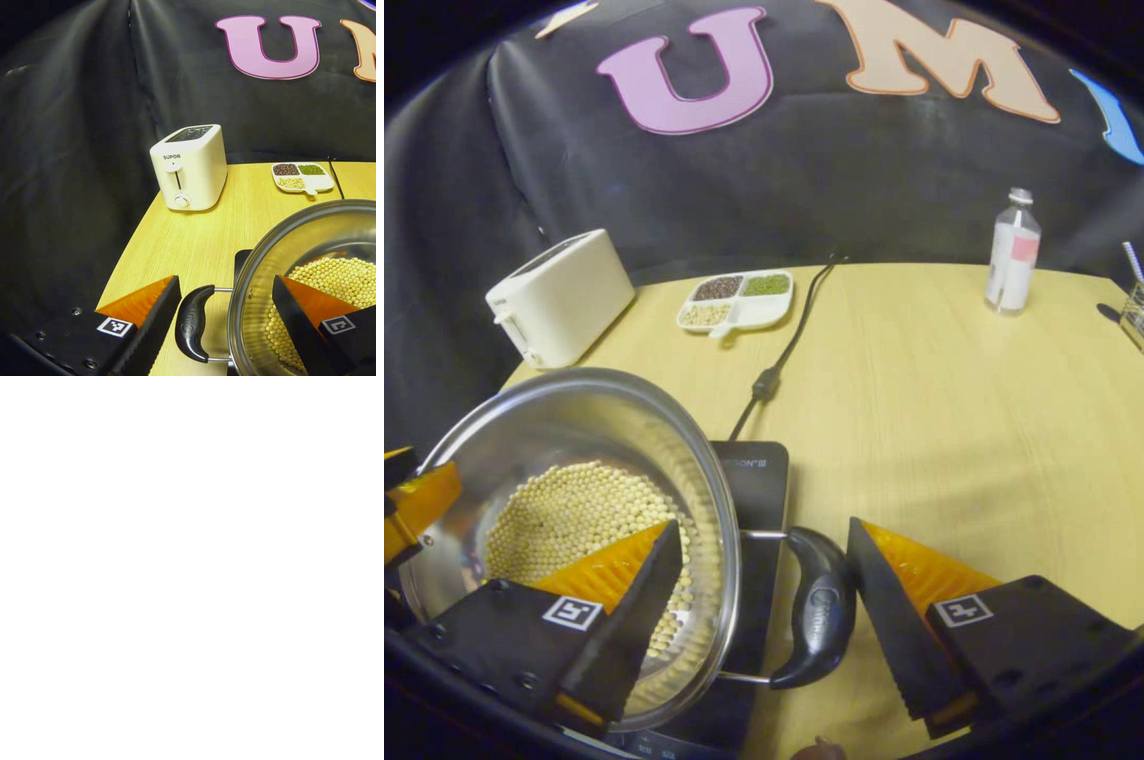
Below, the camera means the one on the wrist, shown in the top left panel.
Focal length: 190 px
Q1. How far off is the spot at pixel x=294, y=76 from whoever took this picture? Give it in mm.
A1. About 401 mm from the camera.

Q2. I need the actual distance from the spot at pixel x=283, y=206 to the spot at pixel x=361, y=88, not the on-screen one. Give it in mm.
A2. About 506 mm.

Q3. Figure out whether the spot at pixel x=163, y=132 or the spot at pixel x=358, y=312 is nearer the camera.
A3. The spot at pixel x=358, y=312 is the nearer one.

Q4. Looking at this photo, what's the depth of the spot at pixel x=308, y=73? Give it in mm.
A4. Estimated at 375 mm.

